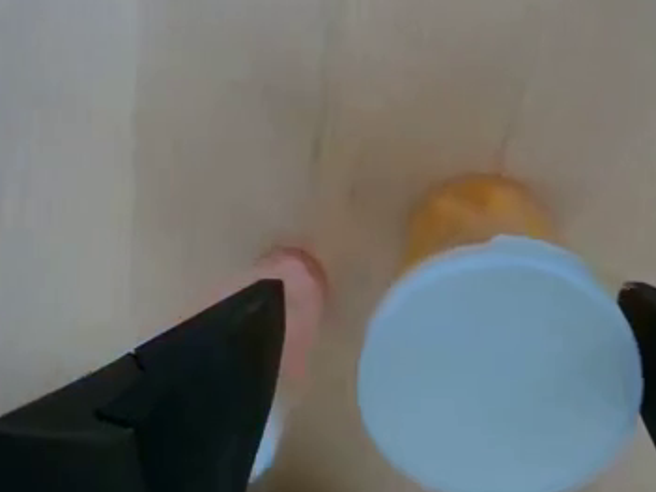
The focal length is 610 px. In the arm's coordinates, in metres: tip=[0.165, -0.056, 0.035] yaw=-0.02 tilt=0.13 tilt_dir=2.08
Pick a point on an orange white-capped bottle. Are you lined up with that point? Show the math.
Orange white-capped bottle: pixel (494, 363)
Where the gripper would land: (451, 317)
Gap right in the picture ≈ 0.006 m
Gap up in the picture ≈ -0.001 m
Picture right, in the arm's axes = (cos(yaw), sin(yaw)) = (cos(-0.02), sin(-0.02)) = (1.000, -0.020)
Picture up, in the arm's axes = (-sin(yaw), cos(yaw)) = (0.020, 1.000)
Move = gap right * picture right + gap up * picture up = 0.006 * (1.000, -0.020) + (-0.001) * (0.020, 1.000) = (0.006, -0.001) m
Target = tip + move = (0.165, -0.056) + (0.006, -0.001) = (0.171, -0.057) m
Length of the move = sqrt(0.006^2 + (-0.001)^2) = 0.006 m
Lined up (within 0.02 m)? 0.006 < 0.02, so yes
